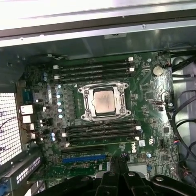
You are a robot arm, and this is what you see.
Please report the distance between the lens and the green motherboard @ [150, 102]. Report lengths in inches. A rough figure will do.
13 inches
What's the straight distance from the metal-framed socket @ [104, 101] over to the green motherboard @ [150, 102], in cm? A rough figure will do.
9 centimeters
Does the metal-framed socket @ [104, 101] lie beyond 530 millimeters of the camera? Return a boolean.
False
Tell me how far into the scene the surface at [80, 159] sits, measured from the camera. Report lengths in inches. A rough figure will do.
13 inches
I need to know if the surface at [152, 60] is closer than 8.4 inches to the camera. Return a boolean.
False
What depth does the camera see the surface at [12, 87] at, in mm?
299 millimeters
